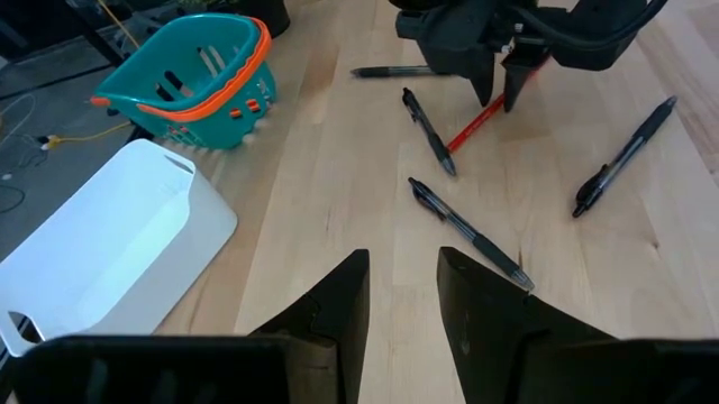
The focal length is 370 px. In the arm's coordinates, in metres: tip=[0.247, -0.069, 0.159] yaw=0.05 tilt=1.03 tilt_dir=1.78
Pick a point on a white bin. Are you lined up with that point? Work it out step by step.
White bin: at (101, 271)
Going straight down, the gripper lands at: (447, 388)
Gap right in the image ~ -0.366 m
Gap up in the image ~ 0.142 m
Image right, in the arm's axes = (cos(yaw), sin(yaw)) = (cos(0.05), sin(0.05)) = (0.999, 0.050)
Image up, in the arm's axes = (-sin(yaw), cos(yaw)) = (-0.050, 0.999)
Move = gap right * image right + gap up * image up = -0.366 * (0.999, 0.050) + 0.142 * (-0.050, 0.999) = (-0.373, 0.124) m
Goal = tip + move = (0.247, -0.069) + (-0.373, 0.124) = (-0.126, 0.055) m
Distance to move = sqrt((-0.373)**2 + 0.124**2) = 0.393 m
Lined up (within 0.02 m)? 0.393 >= 0.02, so no
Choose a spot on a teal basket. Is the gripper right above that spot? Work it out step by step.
Teal basket: at (223, 97)
Going straight down, the gripper lands at: (447, 388)
Gap right in the image ~ -0.189 m
Gap up in the image ~ 0.280 m
Image right, in the arm's axes = (cos(yaw), sin(yaw)) = (cos(0.05), sin(0.05)) = (0.999, 0.050)
Image up, in the arm's axes = (-sin(yaw), cos(yaw)) = (-0.050, 0.999)
Move = gap right * image right + gap up * image up = -0.189 * (0.999, 0.050) + 0.280 * (-0.050, 0.999) = (-0.203, 0.270) m
Goal = tip + move = (0.247, -0.069) + (-0.203, 0.270) = (0.044, 0.201) m
Distance to move = sqrt((-0.203)**2 + 0.270**2) = 0.338 m
Lined up (within 0.02 m)? 0.338 >= 0.02, so no
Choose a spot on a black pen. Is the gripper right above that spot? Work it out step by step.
Black pen: at (410, 101)
Going straight down, the gripper lands at: (447, 388)
Gap right in the image ~ 0.002 m
Gap up in the image ~ 0.284 m
Image right, in the arm's axes = (cos(yaw), sin(yaw)) = (cos(0.05), sin(0.05)) = (0.999, 0.050)
Image up, in the arm's axes = (-sin(yaw), cos(yaw)) = (-0.050, 0.999)
Move = gap right * image right + gap up * image up = 0.002 * (0.999, 0.050) + 0.284 * (-0.050, 0.999) = (-0.012, 0.284) m
Goal = tip + move = (0.247, -0.069) + (-0.012, 0.284) = (0.235, 0.215) m
Distance to move = sqrt((-0.012)**2 + 0.284**2) = 0.284 m
Lined up (within 0.02 m)? 0.284 >= 0.02, so no
